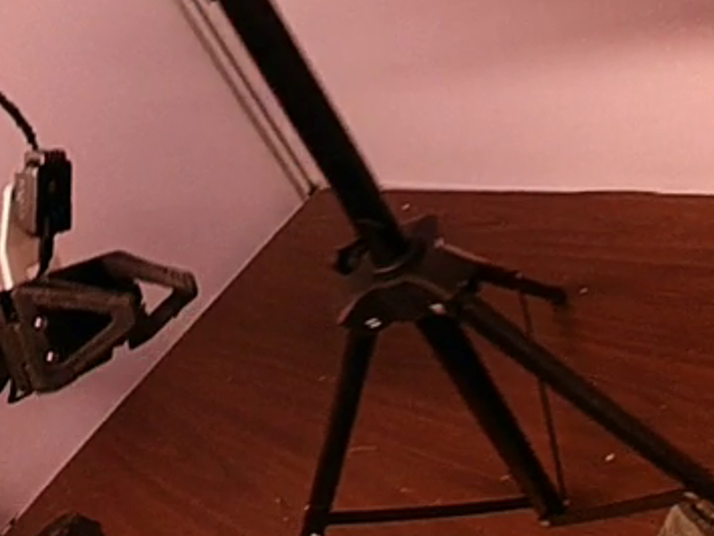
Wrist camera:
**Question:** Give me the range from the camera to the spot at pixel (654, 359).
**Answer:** About 49 cm.

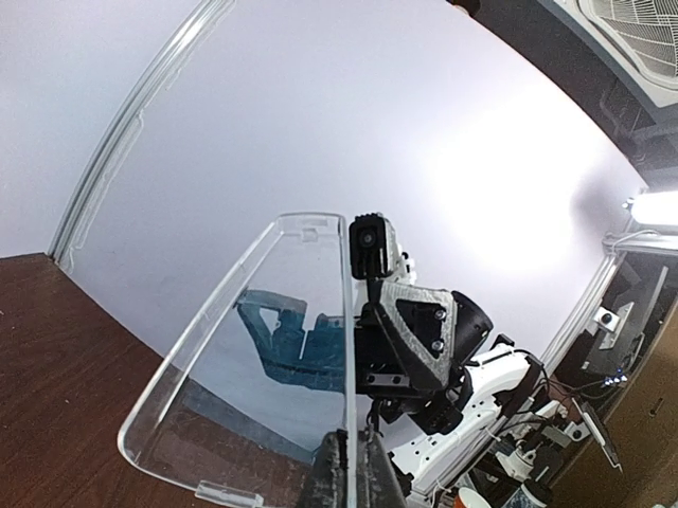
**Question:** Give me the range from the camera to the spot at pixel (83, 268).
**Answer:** About 64 cm.

